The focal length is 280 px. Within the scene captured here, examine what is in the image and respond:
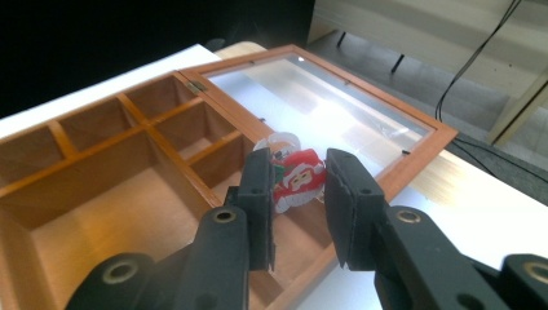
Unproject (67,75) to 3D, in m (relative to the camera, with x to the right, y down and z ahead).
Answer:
(-0.549, -0.211, 0.744)

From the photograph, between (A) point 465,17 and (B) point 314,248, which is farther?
(A) point 465,17

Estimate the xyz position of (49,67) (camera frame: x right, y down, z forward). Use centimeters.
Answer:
(-56.5, -21.9, 70.4)

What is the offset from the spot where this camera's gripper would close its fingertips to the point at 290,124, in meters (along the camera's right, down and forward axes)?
(0.010, -0.041, 0.212)

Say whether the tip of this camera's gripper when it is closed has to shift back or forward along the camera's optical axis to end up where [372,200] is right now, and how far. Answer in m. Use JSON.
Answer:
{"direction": "back", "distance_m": 0.044}

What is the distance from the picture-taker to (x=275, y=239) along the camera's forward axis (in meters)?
0.235

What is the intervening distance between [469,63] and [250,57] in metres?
1.106

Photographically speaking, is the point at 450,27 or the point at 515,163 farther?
the point at 515,163

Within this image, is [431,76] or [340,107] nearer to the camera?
[340,107]

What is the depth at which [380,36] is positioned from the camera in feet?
4.388

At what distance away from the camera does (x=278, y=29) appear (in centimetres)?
122.3

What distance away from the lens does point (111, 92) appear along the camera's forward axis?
0.371m

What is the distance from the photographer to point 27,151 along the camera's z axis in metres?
0.257

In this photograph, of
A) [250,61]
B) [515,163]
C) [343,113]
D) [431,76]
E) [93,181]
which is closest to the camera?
[93,181]

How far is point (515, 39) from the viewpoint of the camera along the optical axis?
3.303 ft

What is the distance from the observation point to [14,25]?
615 mm

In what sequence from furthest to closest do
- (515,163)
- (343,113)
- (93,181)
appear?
(515,163) > (343,113) > (93,181)

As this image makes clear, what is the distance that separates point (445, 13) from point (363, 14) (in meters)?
0.351

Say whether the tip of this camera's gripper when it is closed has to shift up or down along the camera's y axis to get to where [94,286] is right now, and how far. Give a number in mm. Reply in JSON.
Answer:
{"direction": "down", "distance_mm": 18}

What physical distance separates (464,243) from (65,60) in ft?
2.979

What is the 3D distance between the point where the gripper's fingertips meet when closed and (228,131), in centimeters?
17.0

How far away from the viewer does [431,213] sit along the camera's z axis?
10.10 inches

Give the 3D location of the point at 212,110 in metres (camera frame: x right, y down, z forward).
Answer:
(-0.060, -0.044, 0.277)

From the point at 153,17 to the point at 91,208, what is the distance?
0.750 m

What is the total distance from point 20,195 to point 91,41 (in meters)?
0.686

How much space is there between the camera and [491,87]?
114.1 centimetres

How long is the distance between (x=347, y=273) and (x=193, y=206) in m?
0.137
